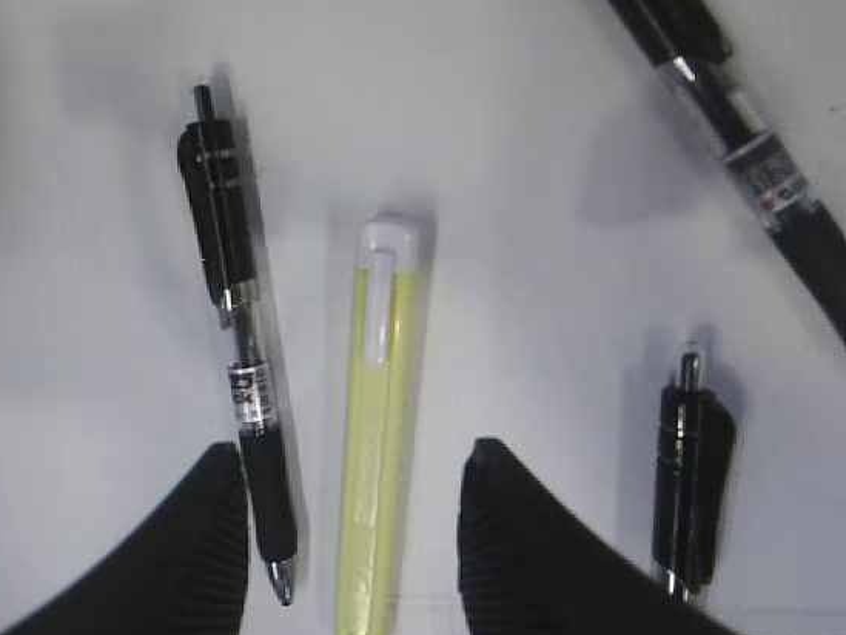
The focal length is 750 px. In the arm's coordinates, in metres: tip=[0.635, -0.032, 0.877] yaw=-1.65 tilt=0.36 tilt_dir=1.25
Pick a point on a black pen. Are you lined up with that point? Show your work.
Black pen: at (207, 151)
Spot straight below the gripper: (451, 302)
Error right in the picture ≈ -0.065 m
Error up in the picture ≈ 0.036 m
Picture right, in the arm's axes = (cos(yaw), sin(yaw)) = (cos(-1.65), sin(-1.65)) = (-0.079, -0.997)
Picture up, in the arm's axes = (-sin(yaw), cos(yaw)) = (0.997, -0.079)
Move = error right × picture right + error up × picture up = -0.065 × (-0.079, -0.997) + 0.036 × (0.997, -0.079) = (0.041, 0.062) m
Goal = tip + move = (0.635, -0.032) + (0.041, 0.062) = (0.676, 0.030) m
Distance to move = √(0.041² + 0.062²) = 0.074 m
Lined up (within 0.02 m)? 0.074 ≥ 0.02, so no
